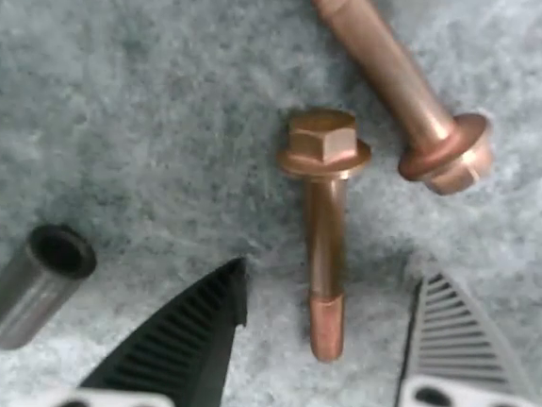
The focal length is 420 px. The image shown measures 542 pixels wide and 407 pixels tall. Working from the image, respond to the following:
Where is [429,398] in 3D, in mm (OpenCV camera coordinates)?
(28, 35, 76)

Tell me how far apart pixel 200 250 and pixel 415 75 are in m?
0.071

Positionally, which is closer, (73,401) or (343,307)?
(73,401)

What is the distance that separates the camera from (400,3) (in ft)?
0.292

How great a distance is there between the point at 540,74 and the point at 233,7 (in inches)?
2.69

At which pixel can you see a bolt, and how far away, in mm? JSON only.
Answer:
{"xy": [324, 234], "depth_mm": 107}

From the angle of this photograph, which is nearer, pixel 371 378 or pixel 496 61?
pixel 496 61

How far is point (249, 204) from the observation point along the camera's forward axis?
0.113 metres

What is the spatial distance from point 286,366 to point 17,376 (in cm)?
9.0

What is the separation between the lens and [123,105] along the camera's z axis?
102mm

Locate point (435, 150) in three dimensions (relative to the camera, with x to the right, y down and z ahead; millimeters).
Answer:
(37, -12, 96)

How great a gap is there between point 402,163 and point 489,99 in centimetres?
2.3

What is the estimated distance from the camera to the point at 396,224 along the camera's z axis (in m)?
0.112

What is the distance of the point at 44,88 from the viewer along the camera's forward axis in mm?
100

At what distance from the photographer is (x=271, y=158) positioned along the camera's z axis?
0.351 feet

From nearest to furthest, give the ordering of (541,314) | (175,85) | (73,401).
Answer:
1. (73,401)
2. (175,85)
3. (541,314)

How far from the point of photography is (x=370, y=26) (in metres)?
0.086

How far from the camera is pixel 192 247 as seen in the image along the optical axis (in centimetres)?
12.0
